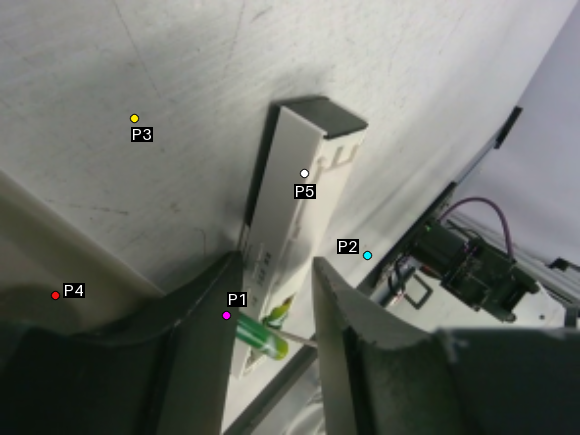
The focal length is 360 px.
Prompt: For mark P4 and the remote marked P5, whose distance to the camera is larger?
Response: The remote marked P5

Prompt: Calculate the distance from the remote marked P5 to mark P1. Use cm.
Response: 5.2 centimeters

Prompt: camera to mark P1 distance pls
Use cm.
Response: 11.5 centimeters

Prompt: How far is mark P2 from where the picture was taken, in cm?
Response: 36.8 centimeters

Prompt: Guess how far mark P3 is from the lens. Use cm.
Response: 8.1 centimeters

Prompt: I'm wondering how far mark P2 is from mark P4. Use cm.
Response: 32.7 centimeters

